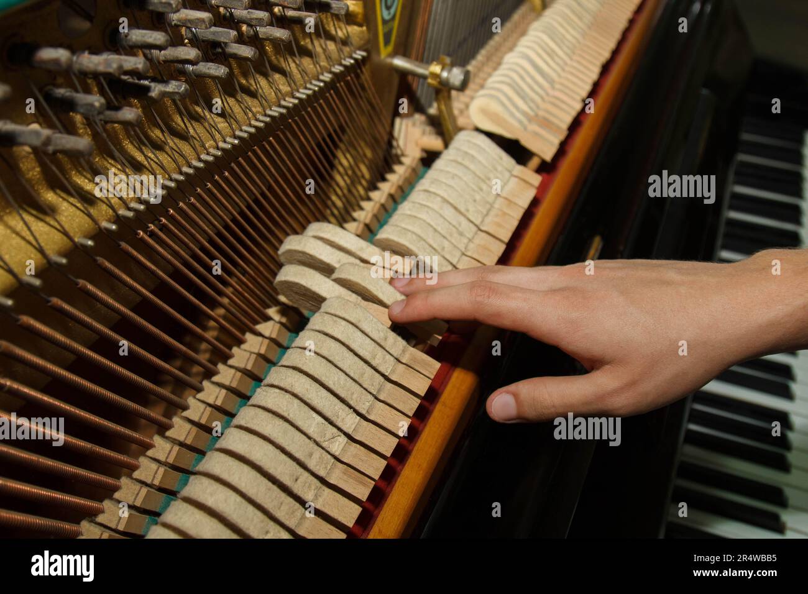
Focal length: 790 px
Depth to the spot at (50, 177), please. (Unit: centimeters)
39.6 centimeters.
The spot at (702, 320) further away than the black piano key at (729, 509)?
No.
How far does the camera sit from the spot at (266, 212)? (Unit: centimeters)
58.1 centimeters.
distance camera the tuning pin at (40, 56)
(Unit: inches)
13.9 inches.
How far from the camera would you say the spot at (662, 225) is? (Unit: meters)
0.576 meters.
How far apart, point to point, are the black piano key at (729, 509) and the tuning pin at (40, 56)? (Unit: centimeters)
51.9 centimeters.
